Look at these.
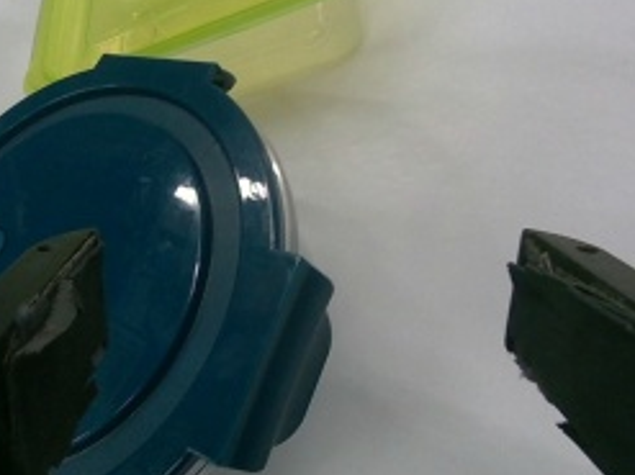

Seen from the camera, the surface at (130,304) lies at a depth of 142mm.
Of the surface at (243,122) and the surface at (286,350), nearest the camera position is the surface at (286,350).
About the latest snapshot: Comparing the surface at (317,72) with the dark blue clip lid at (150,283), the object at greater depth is the surface at (317,72).
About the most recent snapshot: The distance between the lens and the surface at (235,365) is 126mm.
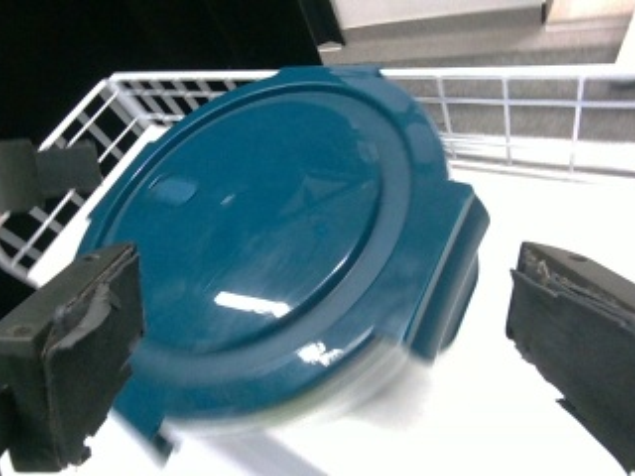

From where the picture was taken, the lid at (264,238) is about 144mm away.
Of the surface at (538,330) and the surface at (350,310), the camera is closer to the surface at (538,330).
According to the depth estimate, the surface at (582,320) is 77mm from the camera.
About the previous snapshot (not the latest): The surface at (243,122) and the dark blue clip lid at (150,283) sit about 51mm from each other.
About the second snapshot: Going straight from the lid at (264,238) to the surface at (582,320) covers 93mm.
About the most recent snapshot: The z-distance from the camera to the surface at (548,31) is 1579mm.
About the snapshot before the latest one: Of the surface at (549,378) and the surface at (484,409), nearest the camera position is the surface at (549,378).
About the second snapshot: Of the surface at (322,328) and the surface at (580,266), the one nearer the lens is the surface at (580,266).
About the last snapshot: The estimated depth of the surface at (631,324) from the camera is 68mm.
